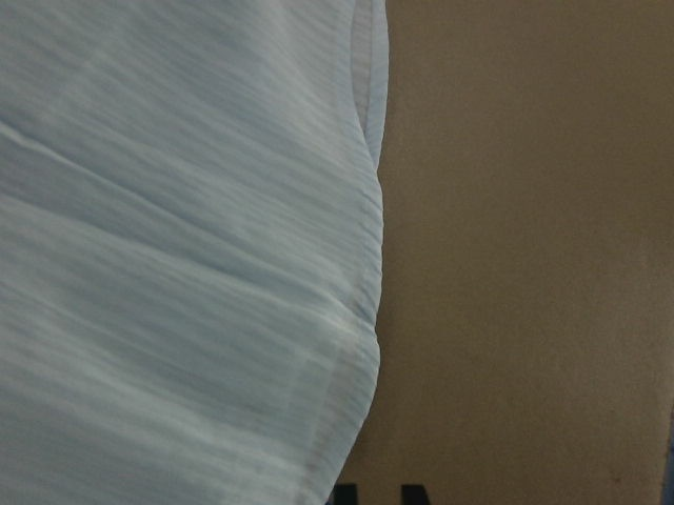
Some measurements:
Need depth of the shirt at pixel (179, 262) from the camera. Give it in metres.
0.171 metres
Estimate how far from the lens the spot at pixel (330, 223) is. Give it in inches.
7.8 inches
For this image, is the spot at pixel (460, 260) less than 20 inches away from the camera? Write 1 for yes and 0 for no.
1
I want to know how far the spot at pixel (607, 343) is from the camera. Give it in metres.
0.242 metres
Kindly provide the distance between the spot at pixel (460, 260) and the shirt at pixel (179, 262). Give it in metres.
0.121 metres
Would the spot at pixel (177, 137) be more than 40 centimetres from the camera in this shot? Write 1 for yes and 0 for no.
0
